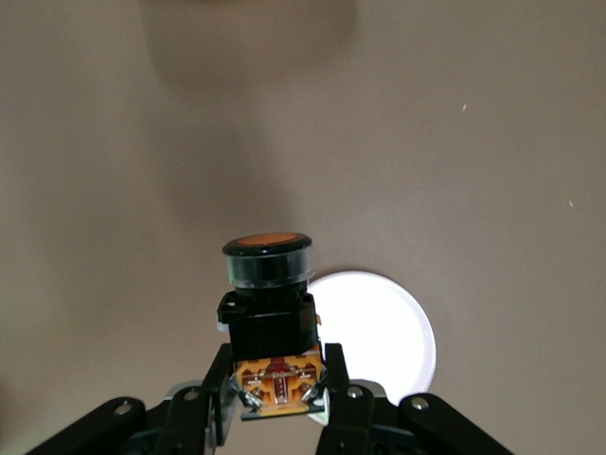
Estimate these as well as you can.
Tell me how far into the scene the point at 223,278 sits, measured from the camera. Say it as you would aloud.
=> forty-four centimetres
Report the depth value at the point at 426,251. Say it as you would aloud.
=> forty-three centimetres
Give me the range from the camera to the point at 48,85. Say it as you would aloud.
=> forty-five centimetres
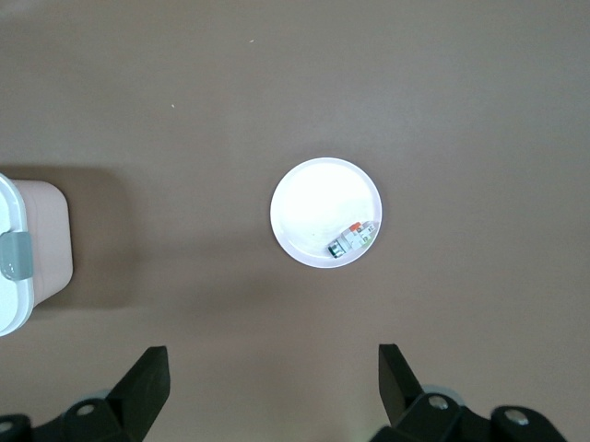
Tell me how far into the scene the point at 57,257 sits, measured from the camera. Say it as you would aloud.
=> fifty-seven centimetres
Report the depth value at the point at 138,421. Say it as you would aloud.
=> twelve centimetres
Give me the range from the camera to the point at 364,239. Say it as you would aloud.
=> fifty-nine centimetres
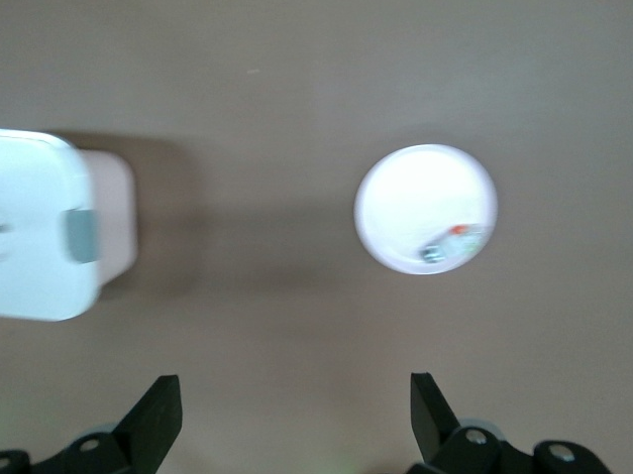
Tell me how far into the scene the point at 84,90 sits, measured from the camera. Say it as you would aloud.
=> fifty-nine centimetres
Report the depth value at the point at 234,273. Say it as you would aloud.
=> sixty-two centimetres
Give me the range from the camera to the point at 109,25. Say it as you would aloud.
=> fifty-seven centimetres
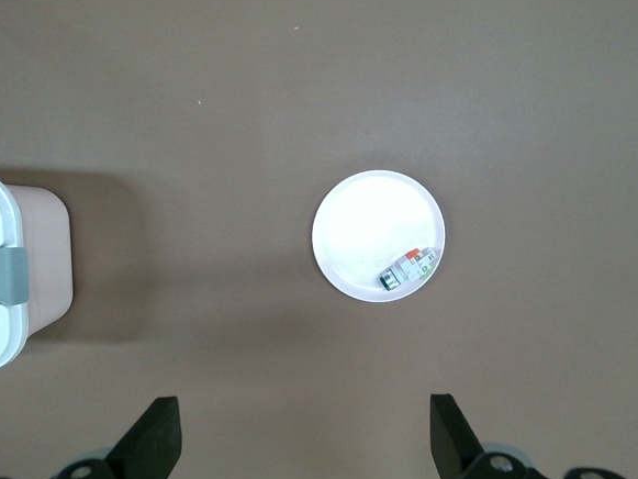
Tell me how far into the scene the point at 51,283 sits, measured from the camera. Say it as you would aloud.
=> fifty-seven centimetres
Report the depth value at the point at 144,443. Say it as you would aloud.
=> twelve centimetres
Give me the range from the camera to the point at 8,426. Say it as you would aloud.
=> sixty-seven centimetres
